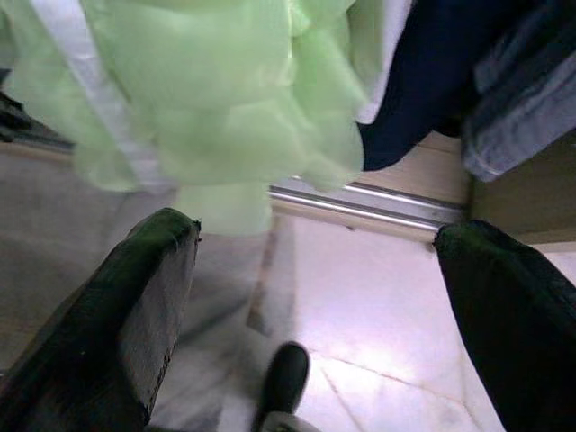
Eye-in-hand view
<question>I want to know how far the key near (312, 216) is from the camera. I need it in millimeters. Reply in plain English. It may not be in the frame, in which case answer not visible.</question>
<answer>not visible</answer>
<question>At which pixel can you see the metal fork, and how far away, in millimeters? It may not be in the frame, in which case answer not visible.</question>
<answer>not visible</answer>
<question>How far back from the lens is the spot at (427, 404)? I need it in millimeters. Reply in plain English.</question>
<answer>I'd say 634mm.</answer>
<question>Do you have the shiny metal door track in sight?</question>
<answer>yep</answer>
